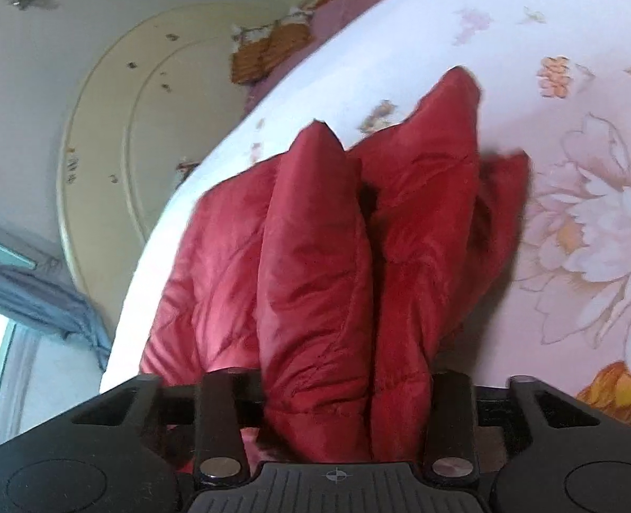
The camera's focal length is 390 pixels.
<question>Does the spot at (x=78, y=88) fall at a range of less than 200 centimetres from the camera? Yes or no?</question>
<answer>Yes.</answer>
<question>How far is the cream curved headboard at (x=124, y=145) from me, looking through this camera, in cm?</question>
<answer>109</answer>
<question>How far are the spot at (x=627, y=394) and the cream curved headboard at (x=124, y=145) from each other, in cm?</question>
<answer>128</answer>
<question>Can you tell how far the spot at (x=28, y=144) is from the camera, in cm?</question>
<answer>94</answer>
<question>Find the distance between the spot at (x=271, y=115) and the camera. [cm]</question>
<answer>45</answer>
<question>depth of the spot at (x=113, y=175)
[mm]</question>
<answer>1046</answer>
